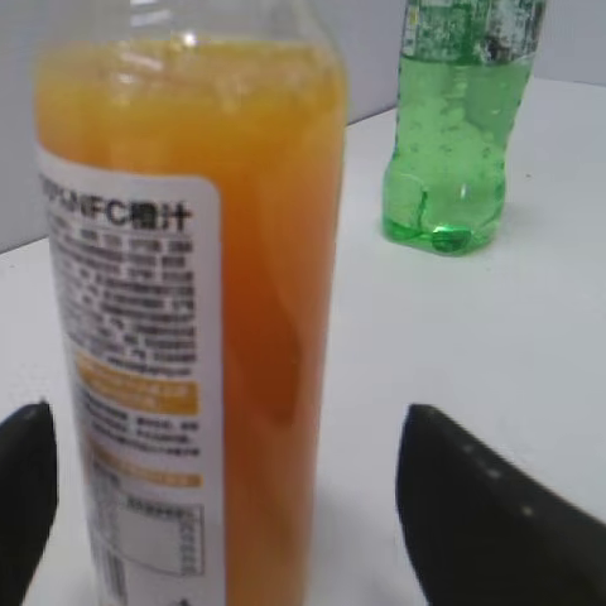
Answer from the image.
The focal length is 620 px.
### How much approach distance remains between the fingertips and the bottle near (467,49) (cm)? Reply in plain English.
Along the tool axis, the bottle near (467,49) sits beyond the tool tip by 21.7 cm.

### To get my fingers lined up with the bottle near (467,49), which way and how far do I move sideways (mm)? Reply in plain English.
With respect to the gripper tips, the lateral displacement of the bottle near (467,49) is 117 mm right.

